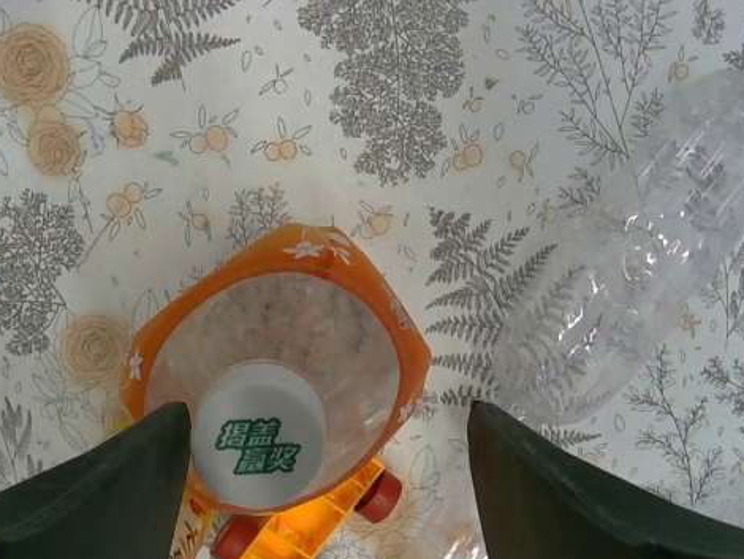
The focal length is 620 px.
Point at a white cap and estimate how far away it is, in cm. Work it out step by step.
Position in the image: (258, 437)
Edges: (258, 361), (258, 509)
Size in the image = 509 − 361 = 148 px
Physical size ≈ 3.2 cm
Distance = focal length × physical size ÷ size in the image = 620 × 3.2 ÷ 148 = 13.4 cm
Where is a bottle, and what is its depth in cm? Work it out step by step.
Position in the image: (725, 144)
Edges: (588, 207), (699, 289)
Size in the image = √((699 − 588)² + (289 − 207)²) = 138 px
Physical size ≈ 7.8 cm
Distance = focal length × physical size ÷ size in the image = 620 × 7.8 ÷ 138 = 35.0 cm
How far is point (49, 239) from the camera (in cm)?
32.0
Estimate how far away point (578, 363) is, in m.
0.34
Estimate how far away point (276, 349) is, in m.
0.16
